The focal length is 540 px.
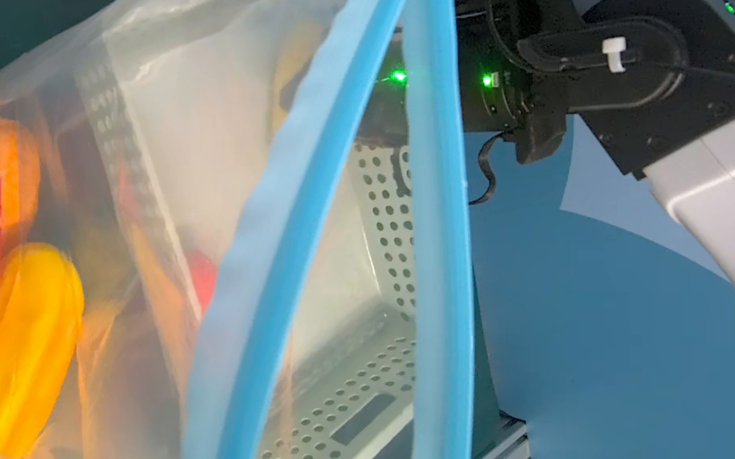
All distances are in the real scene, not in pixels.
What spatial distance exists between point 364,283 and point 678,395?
0.31 m

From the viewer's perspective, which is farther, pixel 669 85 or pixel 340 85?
pixel 669 85

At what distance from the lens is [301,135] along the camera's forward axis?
9.5 cm

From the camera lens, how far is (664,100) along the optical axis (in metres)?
0.27

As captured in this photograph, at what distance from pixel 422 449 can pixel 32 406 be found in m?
0.21

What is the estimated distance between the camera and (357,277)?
526 mm

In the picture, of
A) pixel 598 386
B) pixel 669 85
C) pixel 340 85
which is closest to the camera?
pixel 340 85

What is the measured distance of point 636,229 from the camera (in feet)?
2.00

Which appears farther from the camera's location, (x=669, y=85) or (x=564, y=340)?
(x=564, y=340)

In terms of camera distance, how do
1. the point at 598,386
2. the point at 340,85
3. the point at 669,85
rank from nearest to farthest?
the point at 340,85 → the point at 669,85 → the point at 598,386

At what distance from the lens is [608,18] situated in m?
0.28

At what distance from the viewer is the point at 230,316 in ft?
0.27

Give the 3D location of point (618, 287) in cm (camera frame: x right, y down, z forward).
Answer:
(22.9, 4.8, 63.2)

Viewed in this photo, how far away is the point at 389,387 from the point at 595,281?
0.869 ft

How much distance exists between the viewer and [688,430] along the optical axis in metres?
0.64

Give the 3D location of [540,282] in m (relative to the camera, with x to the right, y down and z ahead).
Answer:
(0.172, 0.050, 0.672)

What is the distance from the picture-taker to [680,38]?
0.27m

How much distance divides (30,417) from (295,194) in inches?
8.98

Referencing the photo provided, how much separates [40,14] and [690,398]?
649 millimetres

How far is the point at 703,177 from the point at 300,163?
0.751 feet

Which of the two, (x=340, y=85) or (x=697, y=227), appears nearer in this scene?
(x=340, y=85)

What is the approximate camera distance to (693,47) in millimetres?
269

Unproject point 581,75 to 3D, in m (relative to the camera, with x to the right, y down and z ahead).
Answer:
(0.088, -0.065, 0.271)
